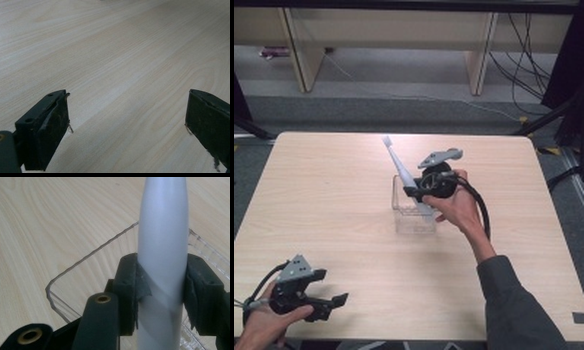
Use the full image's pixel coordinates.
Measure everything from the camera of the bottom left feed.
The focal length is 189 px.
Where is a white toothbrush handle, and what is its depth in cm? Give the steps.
Pixel: (162, 248)
Opposite edges: (137, 254), (187, 257)
Span in the image = √((187 − 137)² + (257 − 254)²) = 50 px
True span ≈ 2.4 cm
Depth = focal length × true span ÷ span in the image = 189 × 2.4 ÷ 50 = 9.1 cm
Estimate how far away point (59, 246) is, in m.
0.257
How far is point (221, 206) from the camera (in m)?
0.294
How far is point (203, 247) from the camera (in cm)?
25.1
